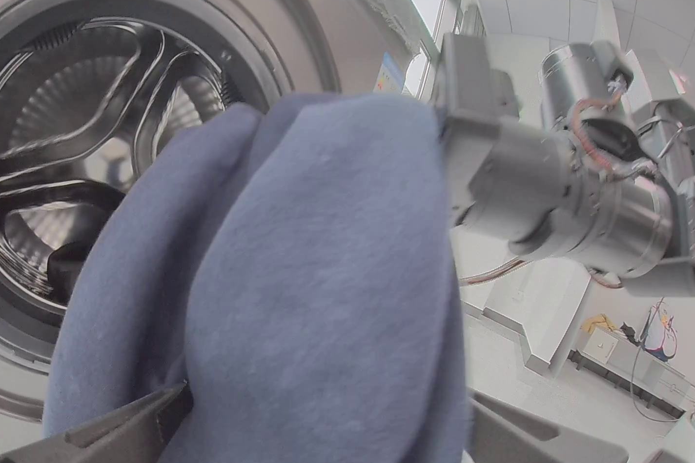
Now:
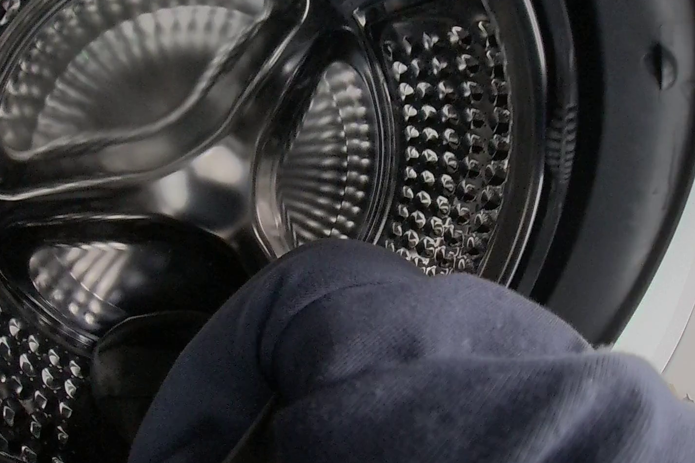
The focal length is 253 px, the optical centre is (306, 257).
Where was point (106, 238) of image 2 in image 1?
[56, 198]
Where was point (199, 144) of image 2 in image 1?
[105, 135]
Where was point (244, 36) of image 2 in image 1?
[127, 70]
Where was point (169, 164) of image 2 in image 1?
[89, 149]
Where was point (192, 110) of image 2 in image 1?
[100, 117]
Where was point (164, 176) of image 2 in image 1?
[87, 156]
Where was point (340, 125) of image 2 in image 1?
[198, 113]
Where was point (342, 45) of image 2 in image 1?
[192, 61]
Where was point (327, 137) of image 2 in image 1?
[189, 122]
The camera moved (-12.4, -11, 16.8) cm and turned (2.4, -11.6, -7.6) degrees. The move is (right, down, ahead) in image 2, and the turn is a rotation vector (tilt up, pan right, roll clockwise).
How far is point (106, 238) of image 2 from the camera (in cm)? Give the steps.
In image 1: (56, 198)
Lens distortion: too large to triangulate
Depth ≈ 20.5 cm
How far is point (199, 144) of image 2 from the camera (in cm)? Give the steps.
In image 1: (105, 135)
Lens distortion: too large to triangulate
Depth ≈ 19.8 cm
